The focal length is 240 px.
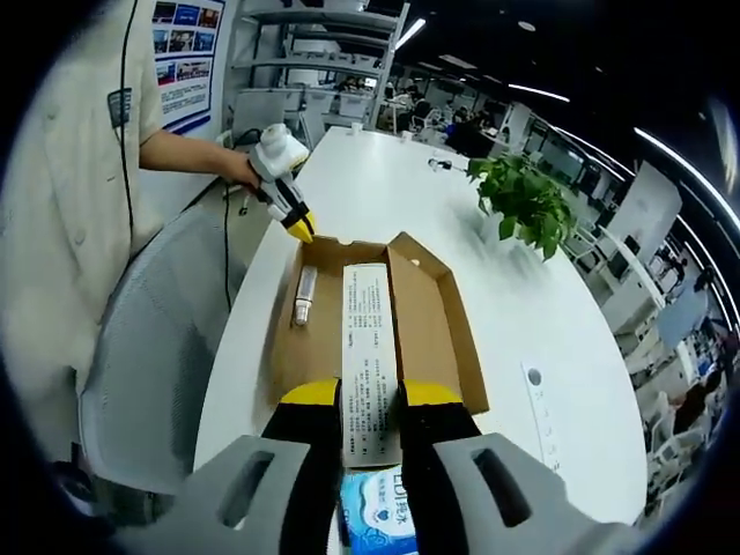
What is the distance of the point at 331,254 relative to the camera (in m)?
0.44

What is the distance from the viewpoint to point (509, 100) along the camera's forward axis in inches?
165.57

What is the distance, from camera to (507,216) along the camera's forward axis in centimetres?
55.2

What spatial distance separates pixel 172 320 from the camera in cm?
28.1

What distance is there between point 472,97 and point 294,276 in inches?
264.29

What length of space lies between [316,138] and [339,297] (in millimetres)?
1019

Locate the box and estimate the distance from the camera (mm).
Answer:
[434, 337], 382 mm

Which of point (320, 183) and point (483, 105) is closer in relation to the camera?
point (320, 183)

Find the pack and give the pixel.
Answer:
(380, 509)

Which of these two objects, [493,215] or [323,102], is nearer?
[493,215]

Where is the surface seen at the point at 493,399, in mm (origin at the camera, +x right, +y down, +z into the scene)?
(214, 223, 350)

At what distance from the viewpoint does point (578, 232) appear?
219.7 centimetres

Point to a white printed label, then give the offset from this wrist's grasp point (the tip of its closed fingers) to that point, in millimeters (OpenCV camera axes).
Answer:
[370, 348], offset (-12, -18, -11)

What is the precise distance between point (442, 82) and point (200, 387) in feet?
22.71

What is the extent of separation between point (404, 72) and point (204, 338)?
680.1 centimetres

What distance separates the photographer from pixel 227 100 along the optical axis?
5.223 feet

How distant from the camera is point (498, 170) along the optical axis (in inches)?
23.19

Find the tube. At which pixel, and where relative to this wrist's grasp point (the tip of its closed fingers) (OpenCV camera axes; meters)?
(304, 297), offset (-0.121, -0.015, 0.260)

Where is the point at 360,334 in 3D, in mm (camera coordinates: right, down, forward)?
(-6, 32, 122)

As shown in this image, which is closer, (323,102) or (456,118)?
(323,102)

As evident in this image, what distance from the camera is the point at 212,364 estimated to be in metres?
0.34
